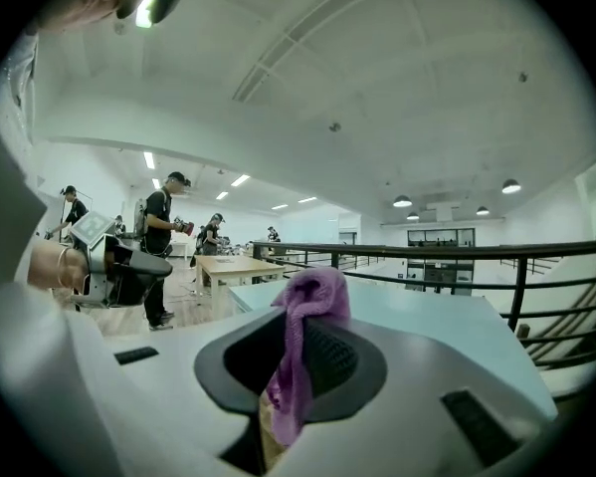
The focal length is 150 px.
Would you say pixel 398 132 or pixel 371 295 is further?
pixel 398 132

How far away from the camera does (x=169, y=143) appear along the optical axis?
60.50 inches

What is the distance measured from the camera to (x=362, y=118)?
2295 millimetres

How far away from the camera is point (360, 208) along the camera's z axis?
4542mm

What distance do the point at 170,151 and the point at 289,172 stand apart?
6.920 feet

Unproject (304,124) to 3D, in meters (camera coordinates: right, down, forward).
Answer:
(0.162, -2.385, 2.692)

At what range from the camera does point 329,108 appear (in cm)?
221.6

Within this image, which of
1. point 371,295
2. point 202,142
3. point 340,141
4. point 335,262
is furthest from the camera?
point 340,141

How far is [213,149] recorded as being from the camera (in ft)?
6.386

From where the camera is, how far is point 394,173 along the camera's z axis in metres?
3.654

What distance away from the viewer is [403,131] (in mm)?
2328

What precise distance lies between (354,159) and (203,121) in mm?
3477

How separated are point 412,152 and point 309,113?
2.562 metres

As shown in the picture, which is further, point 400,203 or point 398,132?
point 400,203

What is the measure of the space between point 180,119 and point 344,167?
12.365 ft

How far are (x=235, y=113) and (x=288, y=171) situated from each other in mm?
1473

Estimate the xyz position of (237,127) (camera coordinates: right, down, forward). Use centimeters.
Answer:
(-103.6, -189.5, 209.9)

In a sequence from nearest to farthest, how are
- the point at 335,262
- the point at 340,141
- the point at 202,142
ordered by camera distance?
the point at 335,262
the point at 202,142
the point at 340,141

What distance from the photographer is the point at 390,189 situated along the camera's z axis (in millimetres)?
4463

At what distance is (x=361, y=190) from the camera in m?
4.387

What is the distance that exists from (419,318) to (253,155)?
2886 millimetres

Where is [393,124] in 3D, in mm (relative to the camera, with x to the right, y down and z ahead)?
(1926, -2232, 2253)

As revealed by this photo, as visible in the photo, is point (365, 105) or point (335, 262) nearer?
point (335, 262)
